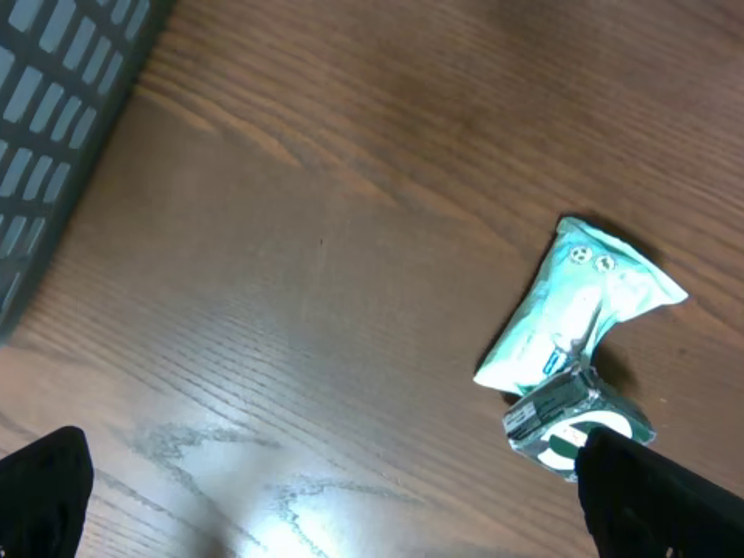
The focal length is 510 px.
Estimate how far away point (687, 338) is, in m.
0.339
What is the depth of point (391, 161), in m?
0.338
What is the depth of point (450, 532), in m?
0.345
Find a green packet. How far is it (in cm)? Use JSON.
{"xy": [575, 403], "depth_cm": 28.9}
